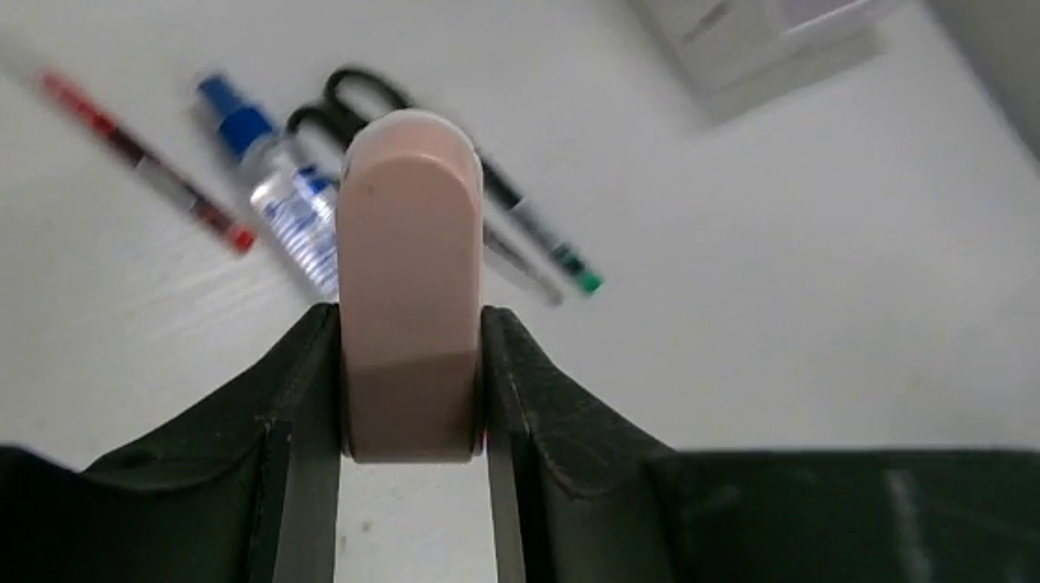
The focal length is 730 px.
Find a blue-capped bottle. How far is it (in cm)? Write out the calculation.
Location: (291, 198)
Endpoints: (250, 204), (305, 157)
Apparent size = sqrt((305 - 250)^2 + (204 - 157)^2) = 72 px
True size: about 3.2 cm
Distance from the camera = focal length * true size / apparent size = 730 * 3.2 / 72 = 32.4 cm
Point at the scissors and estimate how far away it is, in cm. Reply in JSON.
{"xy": [334, 114], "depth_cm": 34.8}
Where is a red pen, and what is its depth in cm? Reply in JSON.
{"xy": [15, 58], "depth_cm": 31.4}
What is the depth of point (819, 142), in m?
0.46
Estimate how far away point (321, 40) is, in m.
0.37
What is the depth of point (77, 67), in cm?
32.1
